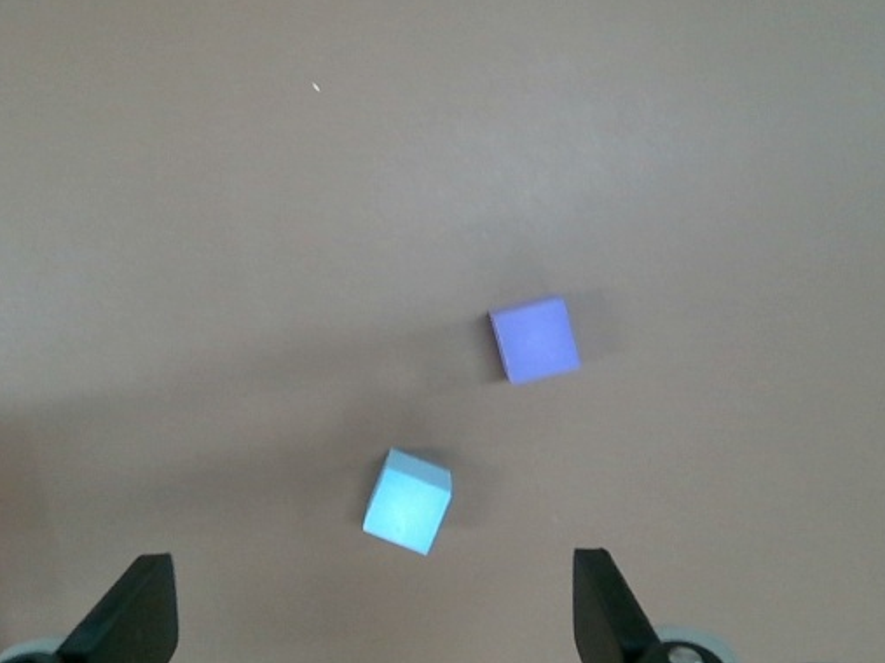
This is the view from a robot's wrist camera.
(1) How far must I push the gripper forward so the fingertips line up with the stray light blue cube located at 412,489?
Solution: ~15.6 in
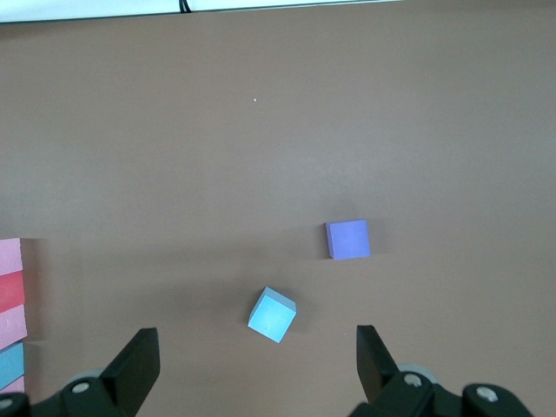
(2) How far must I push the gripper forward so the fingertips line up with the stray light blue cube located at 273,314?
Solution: ~14.6 in
